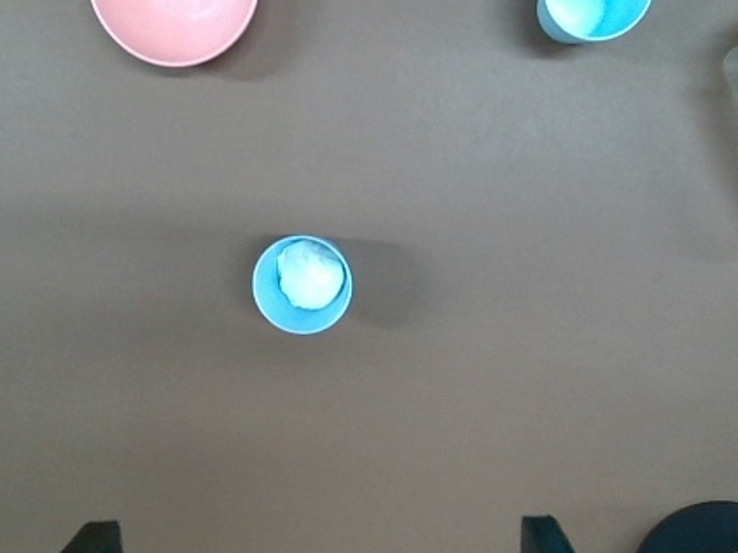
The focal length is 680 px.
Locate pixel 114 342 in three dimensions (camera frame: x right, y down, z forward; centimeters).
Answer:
(-23.6, 6.1, 62.5)

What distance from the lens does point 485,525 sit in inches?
25.07

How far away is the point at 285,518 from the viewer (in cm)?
64.9

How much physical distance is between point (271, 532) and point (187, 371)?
0.178 meters

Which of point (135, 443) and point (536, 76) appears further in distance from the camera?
point (135, 443)

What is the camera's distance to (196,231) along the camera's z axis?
600 mm

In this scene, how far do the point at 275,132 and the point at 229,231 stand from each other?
0.315 feet

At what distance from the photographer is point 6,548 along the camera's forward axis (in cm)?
67.4

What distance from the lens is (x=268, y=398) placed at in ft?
2.053

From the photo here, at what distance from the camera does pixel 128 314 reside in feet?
2.030

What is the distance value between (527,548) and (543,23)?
0.485m

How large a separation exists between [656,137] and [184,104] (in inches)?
15.71

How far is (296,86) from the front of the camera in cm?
57.1

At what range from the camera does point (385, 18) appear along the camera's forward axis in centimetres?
55.6

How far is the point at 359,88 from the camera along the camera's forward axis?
56.8cm

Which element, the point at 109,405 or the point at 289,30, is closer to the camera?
the point at 289,30

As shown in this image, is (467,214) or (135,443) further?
(135,443)

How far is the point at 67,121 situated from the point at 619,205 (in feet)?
1.582

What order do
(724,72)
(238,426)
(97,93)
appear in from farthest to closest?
(238,426) → (97,93) → (724,72)

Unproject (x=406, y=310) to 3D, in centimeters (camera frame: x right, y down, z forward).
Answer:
(3.3, 3.0, 60.2)

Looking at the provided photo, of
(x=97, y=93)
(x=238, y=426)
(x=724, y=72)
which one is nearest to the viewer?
(x=724, y=72)

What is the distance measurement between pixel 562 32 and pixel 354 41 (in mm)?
167

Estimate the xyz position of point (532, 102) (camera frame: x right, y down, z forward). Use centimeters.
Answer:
(13.6, -14.4, 56.2)
